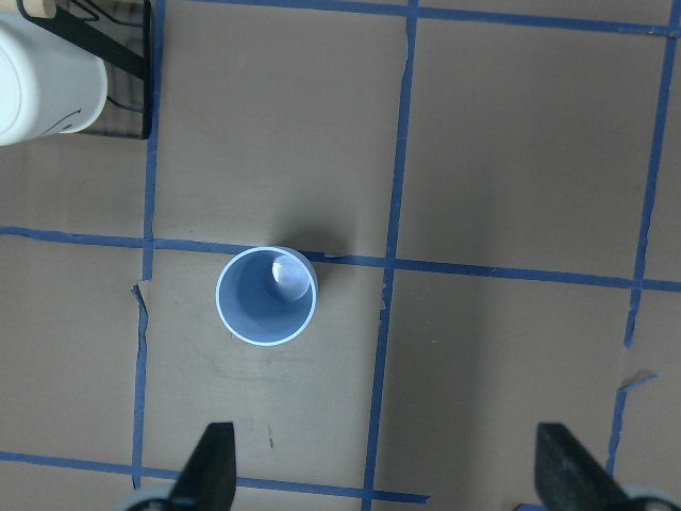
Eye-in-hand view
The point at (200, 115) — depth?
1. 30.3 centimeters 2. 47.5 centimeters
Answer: 2
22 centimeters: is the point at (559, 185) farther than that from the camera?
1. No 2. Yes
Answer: 2
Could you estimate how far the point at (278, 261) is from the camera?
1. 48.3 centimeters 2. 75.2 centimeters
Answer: 1
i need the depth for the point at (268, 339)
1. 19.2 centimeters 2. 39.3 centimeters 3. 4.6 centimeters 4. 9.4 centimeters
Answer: 2
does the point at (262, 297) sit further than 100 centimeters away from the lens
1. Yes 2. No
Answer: 2
